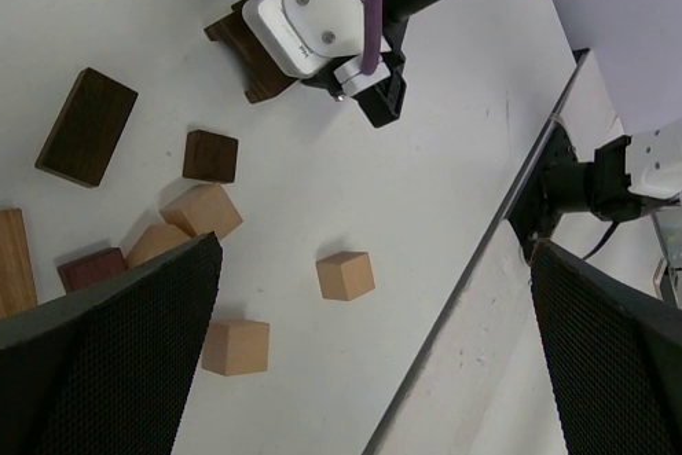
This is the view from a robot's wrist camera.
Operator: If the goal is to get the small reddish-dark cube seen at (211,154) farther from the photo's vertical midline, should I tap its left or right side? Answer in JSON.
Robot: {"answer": "right"}
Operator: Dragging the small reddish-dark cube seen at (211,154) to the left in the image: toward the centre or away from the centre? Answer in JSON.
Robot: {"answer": "away from the centre"}
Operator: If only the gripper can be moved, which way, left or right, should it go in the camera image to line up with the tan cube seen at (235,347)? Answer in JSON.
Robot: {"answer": "left"}
